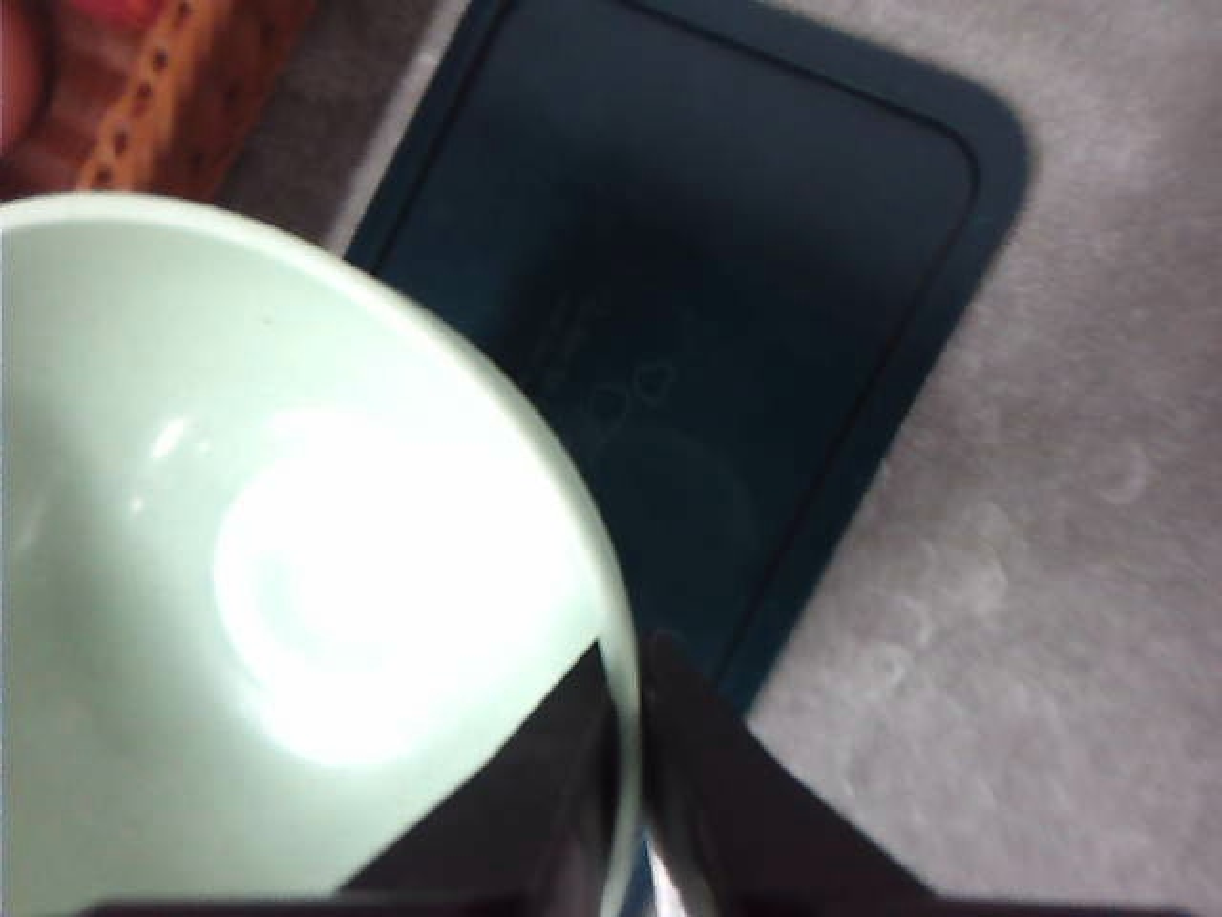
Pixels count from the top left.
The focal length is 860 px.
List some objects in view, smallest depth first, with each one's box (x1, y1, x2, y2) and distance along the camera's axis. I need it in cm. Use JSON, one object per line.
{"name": "orange plastic basket", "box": [0, 0, 315, 199], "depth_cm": 20.3}
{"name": "dark blue tray", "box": [349, 0, 1025, 707], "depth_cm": 22.9}
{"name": "red fruit", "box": [0, 0, 46, 155], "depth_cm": 26.9}

